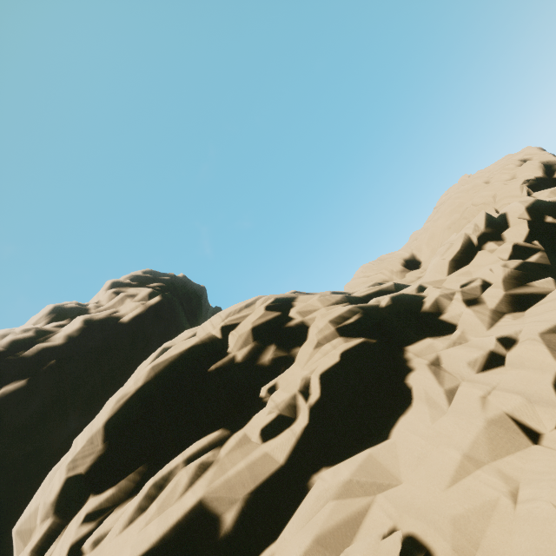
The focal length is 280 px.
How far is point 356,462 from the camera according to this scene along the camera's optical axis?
8211 mm

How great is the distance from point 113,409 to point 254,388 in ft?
18.5

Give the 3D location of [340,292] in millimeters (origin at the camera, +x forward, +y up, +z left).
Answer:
(17078, -881, -3869)

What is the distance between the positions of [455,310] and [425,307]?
1.16 metres

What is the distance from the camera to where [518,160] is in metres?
26.0

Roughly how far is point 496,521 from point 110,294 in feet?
128

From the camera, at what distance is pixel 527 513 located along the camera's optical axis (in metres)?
5.38

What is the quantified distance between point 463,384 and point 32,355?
32.0 metres

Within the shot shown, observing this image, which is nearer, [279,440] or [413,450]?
[413,450]

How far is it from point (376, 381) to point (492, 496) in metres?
4.60

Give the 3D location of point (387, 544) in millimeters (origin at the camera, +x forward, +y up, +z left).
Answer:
(5816, -5571, -2281)

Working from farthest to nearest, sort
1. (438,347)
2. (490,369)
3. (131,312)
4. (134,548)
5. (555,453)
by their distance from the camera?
(131,312) > (438,347) > (490,369) > (134,548) > (555,453)

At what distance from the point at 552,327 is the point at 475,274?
4780 millimetres

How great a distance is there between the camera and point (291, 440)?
9.01 m

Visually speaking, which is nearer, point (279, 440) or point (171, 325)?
point (279, 440)

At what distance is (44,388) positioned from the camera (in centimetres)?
2269

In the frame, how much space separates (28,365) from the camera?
2403 cm

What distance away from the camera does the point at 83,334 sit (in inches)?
1072

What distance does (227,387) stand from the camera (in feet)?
39.8

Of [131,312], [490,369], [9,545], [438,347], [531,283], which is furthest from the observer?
[131,312]

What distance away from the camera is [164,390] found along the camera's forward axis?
38.6ft

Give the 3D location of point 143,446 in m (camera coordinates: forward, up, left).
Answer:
(10.41, -6.33, 5.02)

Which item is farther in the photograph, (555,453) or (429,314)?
(429,314)
